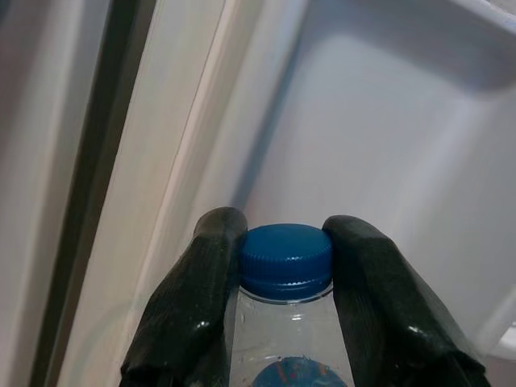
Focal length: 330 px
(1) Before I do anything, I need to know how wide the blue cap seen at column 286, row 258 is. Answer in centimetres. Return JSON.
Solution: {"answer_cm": 2.4}
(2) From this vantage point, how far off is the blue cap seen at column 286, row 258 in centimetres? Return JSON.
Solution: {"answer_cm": 8.2}
